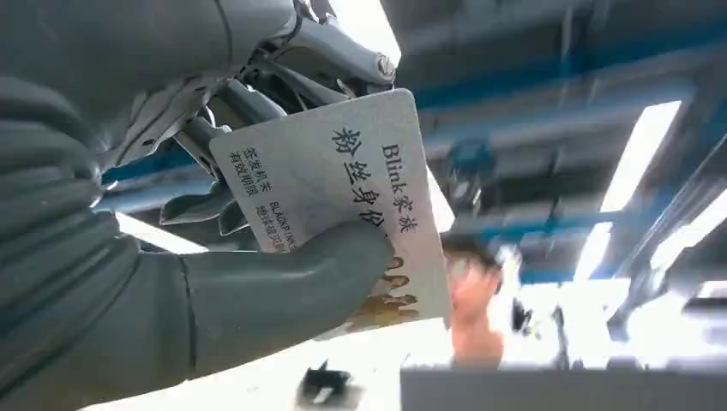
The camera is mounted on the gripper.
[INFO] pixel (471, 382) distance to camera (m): 0.312
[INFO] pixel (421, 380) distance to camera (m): 0.327
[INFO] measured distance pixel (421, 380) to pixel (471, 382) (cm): 4.4
